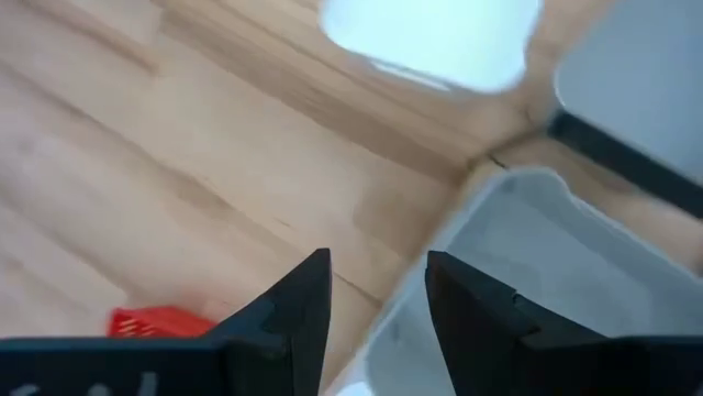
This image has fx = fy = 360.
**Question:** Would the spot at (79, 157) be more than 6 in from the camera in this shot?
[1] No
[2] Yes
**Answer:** [2] Yes

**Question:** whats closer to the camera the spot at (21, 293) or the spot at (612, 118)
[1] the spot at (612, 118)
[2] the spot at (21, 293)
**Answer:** [1] the spot at (612, 118)

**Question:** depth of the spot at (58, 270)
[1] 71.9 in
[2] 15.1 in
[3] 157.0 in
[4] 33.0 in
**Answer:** [2] 15.1 in

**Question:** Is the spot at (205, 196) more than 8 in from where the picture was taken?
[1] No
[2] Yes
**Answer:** [2] Yes

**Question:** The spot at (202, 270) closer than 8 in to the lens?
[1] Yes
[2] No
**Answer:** [2] No

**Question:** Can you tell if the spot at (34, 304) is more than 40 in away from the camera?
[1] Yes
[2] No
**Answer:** [2] No

